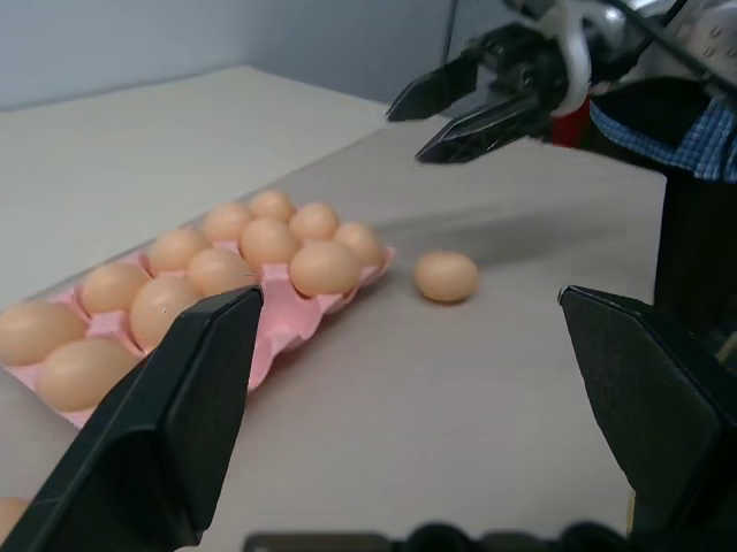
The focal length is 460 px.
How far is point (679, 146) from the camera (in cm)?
71.5
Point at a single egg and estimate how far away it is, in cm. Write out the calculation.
Location: (445, 276)
Endpoints: (412, 277), (479, 277)
Span in the image = 479 - 412 = 67 px
True span ≈ 4.8 cm
Distance from the camera = focal length * true span / span in the image = 460 * 4.8 / 67 = 33.0 cm
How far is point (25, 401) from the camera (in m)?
0.242
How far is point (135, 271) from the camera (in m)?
0.275
